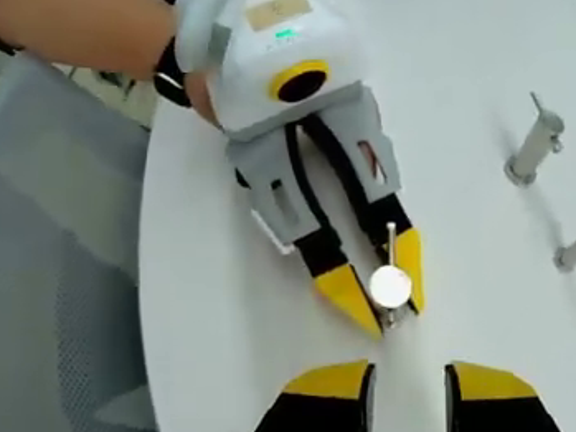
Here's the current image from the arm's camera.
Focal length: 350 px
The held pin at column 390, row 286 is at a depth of fifteen centimetres.
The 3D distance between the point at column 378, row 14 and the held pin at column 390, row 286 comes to thirty-two centimetres.
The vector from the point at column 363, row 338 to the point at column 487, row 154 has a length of seventeen centimetres.
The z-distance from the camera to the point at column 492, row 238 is twenty-one centimetres.
